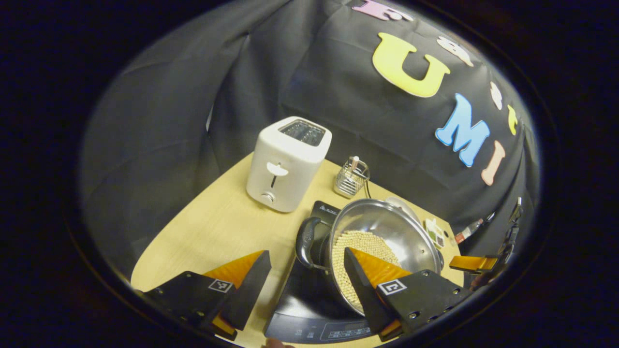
the surface at column 374, row 76 camera depth - 405 mm
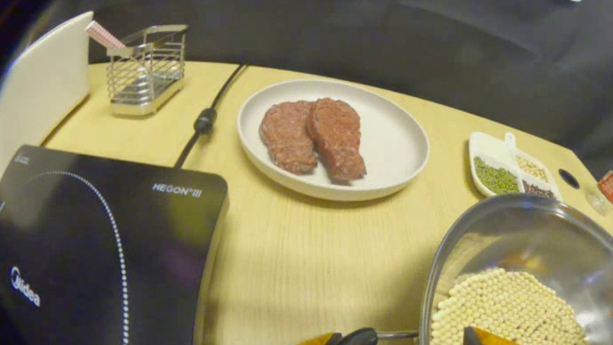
the surface at column 271, row 26 camera depth - 429 mm
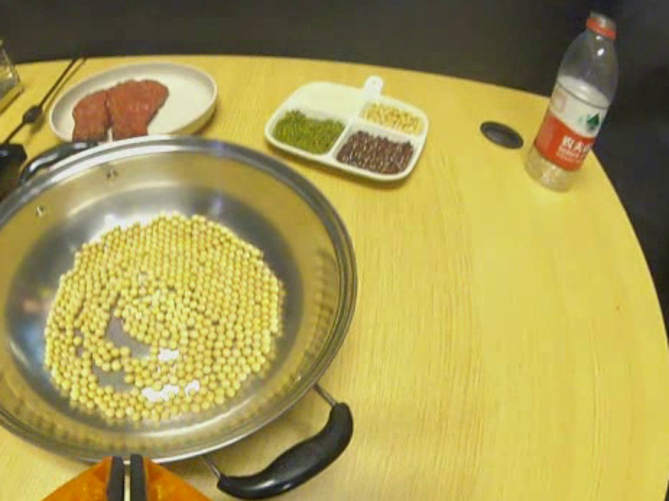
the surface at column 129, row 396 camera depth - 256 mm
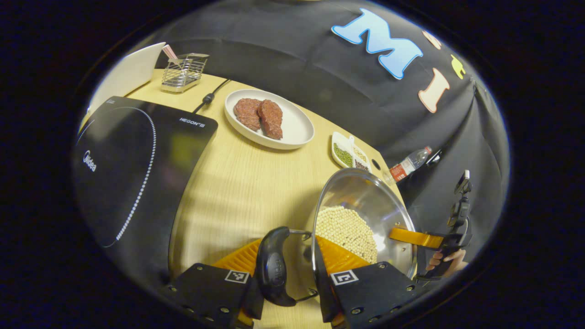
the surface at column 289, row 212 camera depth - 185 mm
